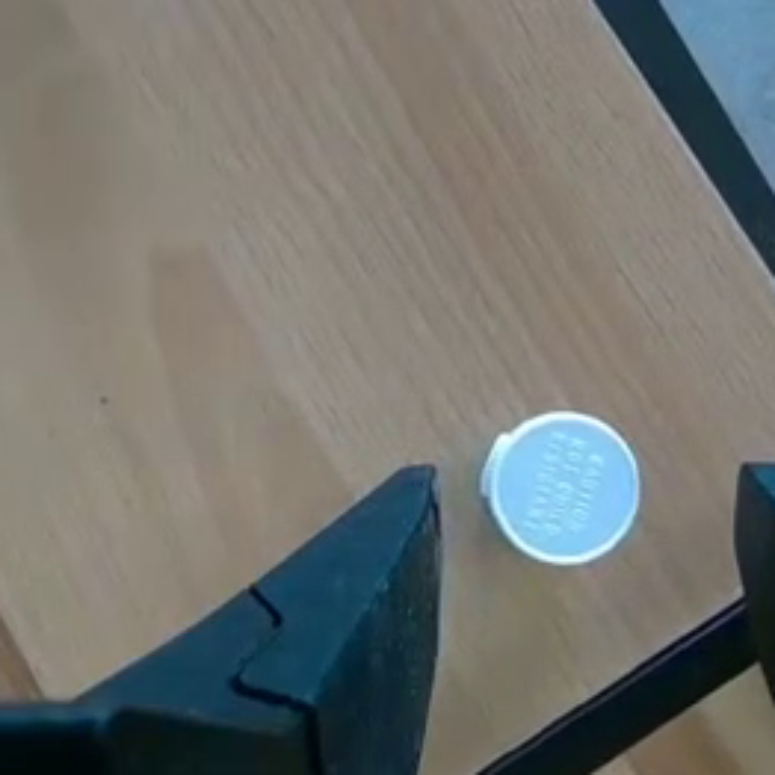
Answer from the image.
Question: Give your best guess for how wide the white-capped bottle at (563, 492) is. Use inches. Tell me briefly.
Answer: Best guess: 1.1 in.

Question: The white-capped bottle at (563, 492) is how far from the camera, in inches? Tell me briefly.
Answer: Close to 6.5 in.

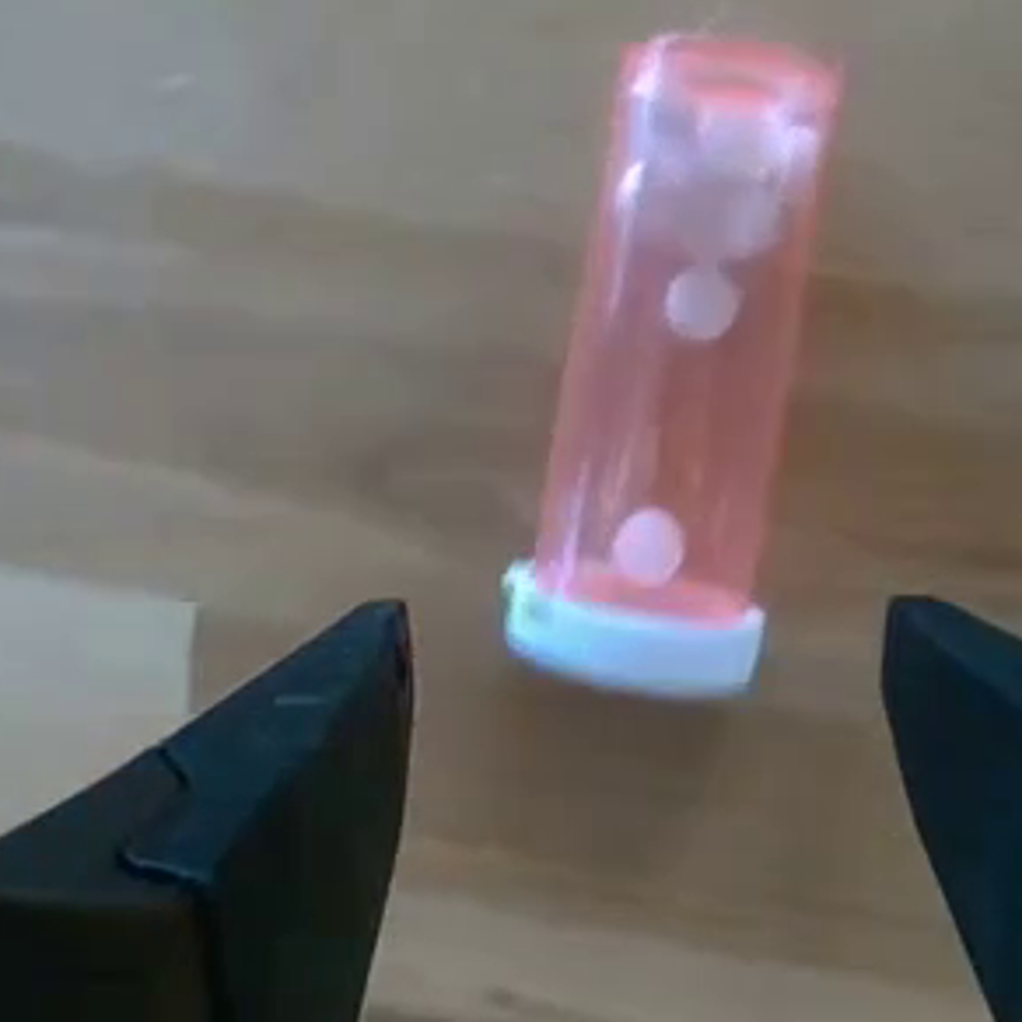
Question: Give your best guess for how wide the red-orange bottle at (666, 362) is. Use inches. Tell me briefly.
Answer: Best guess: 1.0 in.

Question: The red-orange bottle at (666, 362) is how far from the camera, in inches? Tell me briefly.
Answer: Close to 5.0 in.

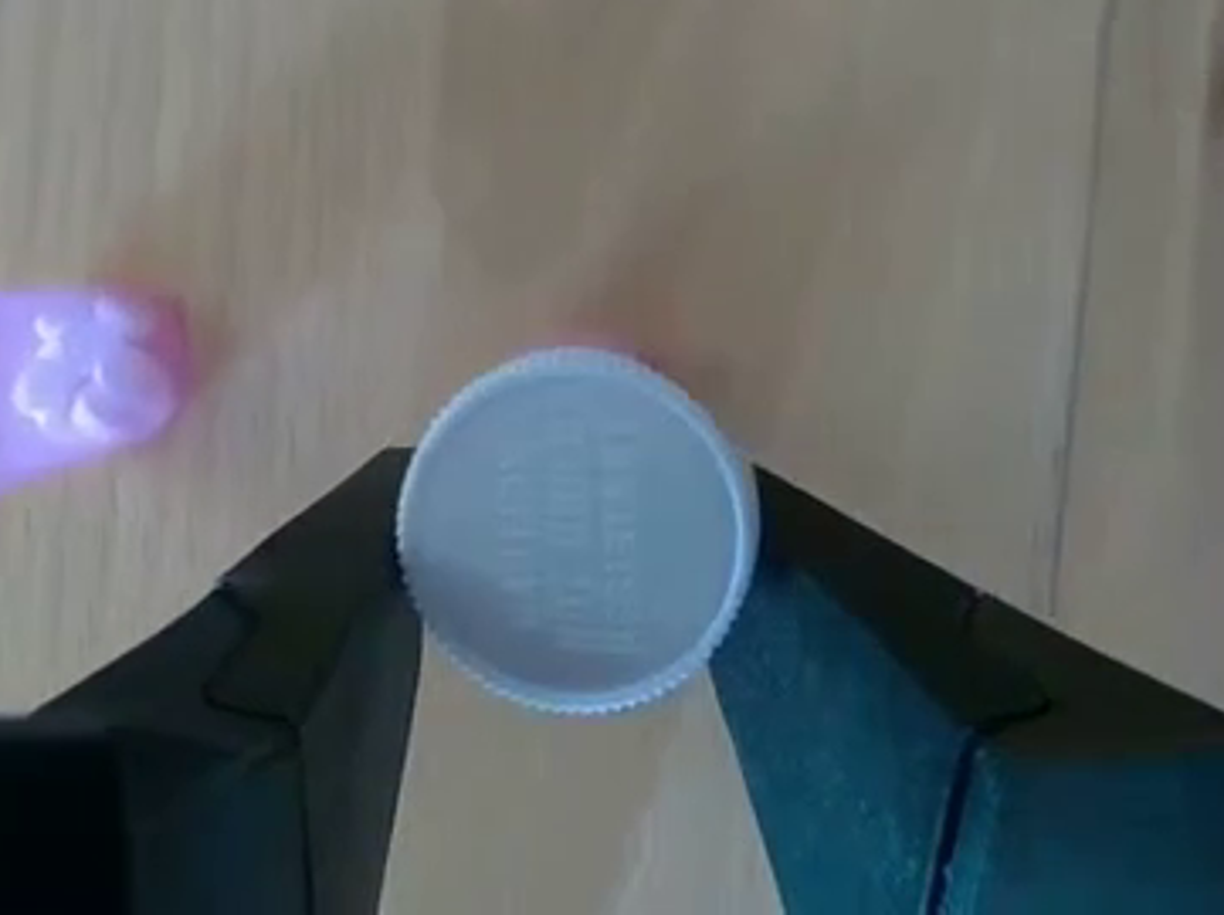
Question: Give your best guess for how wide the pink bottle at (574, 530) is. Use inches. Tell me briefly.
Answer: Best guess: 1.1 in.

Question: The shelf at (408, 72) is how far from the camera, in inches? Tell me briefly.
Answer: Close to 5.7 in.

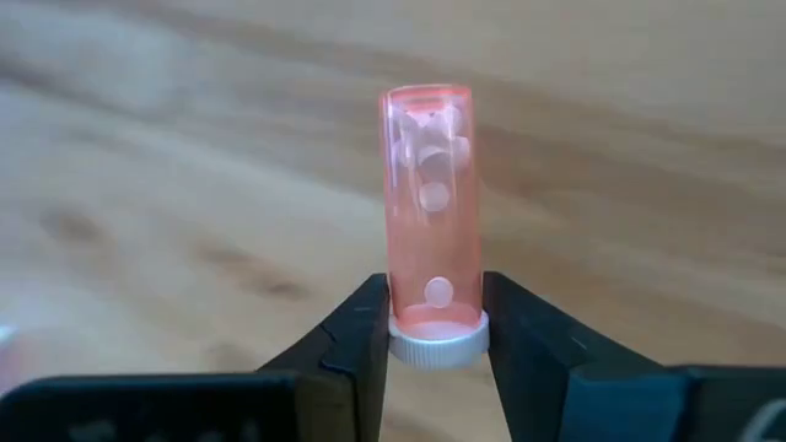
Question: The red-orange bottle at (432, 233) is how far from the camera, in inches? Tell me briefly.
Answer: Close to 3.6 in.

